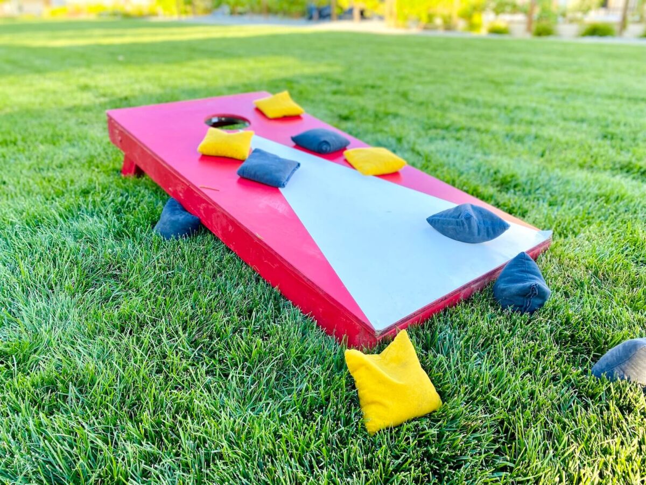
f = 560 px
Which one is more distant from the lens: the cornhole board or the yellow bean bag in grass at pixel (392, 385)? -> Between the cornhole board and the yellow bean bag in grass at pixel (392, 385), the object deeper in the scene is the cornhole board.
how wide would u say the yellow bean bag in grass at pixel (392, 385) is
Answer in centimetres. Roughly is fine. -> The physical width of the yellow bean bag in grass at pixel (392, 385) comes out to 15 centimetres.
